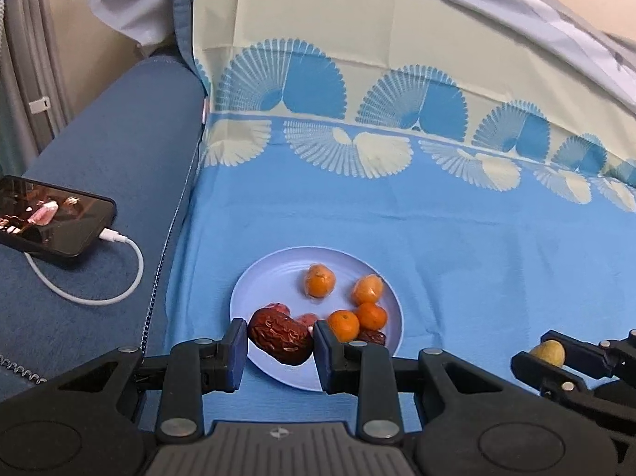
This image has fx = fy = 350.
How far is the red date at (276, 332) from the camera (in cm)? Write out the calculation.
True size ≈ 2.9 cm
Edge pixels: (254, 313), (307, 359)
Size in pixels = √((307 - 254)² + (359 - 313)²) = 70 px
Depth = focal length × true size / size in pixels = 350 × 2.9 / 70 = 14.5 cm
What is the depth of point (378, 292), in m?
0.403
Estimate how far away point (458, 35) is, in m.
0.578
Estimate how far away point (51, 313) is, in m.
0.212
